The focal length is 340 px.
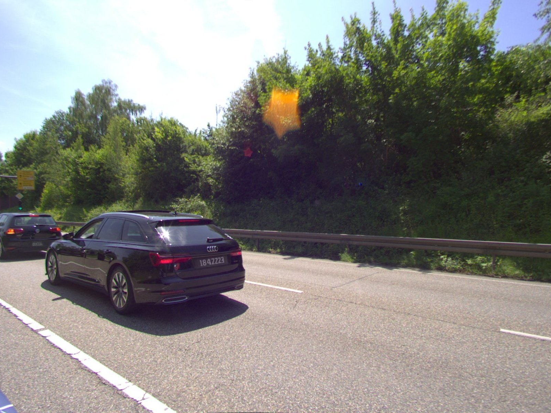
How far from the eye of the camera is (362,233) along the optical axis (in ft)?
42.1

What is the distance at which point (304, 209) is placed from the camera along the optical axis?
50.8 feet

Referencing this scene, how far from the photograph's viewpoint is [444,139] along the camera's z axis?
1276 centimetres

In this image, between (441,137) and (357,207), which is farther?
(357,207)

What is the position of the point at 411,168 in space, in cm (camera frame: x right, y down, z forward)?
(571, -157, 1493)

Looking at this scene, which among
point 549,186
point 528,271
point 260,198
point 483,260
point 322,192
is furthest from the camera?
point 260,198

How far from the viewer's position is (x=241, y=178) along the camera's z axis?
62.5ft

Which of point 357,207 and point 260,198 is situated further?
point 260,198

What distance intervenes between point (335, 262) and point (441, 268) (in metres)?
2.93

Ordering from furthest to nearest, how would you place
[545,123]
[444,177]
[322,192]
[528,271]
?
[322,192] > [444,177] > [545,123] > [528,271]

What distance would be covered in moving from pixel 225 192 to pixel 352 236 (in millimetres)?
9443

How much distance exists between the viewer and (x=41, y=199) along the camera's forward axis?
4568 cm

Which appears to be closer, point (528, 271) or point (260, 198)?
point (528, 271)

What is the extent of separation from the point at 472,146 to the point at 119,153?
29.4m

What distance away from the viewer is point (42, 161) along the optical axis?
161ft

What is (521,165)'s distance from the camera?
39.7 feet

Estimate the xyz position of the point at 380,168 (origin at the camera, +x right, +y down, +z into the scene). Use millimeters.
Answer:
(4281, -1532, 14509)

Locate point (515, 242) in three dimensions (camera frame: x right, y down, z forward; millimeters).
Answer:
(6631, 963, 10053)

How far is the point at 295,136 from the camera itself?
667 inches

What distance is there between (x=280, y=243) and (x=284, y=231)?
1322mm

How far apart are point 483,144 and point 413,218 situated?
3979mm

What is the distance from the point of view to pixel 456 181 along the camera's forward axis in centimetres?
1292

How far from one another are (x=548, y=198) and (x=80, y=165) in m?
34.9
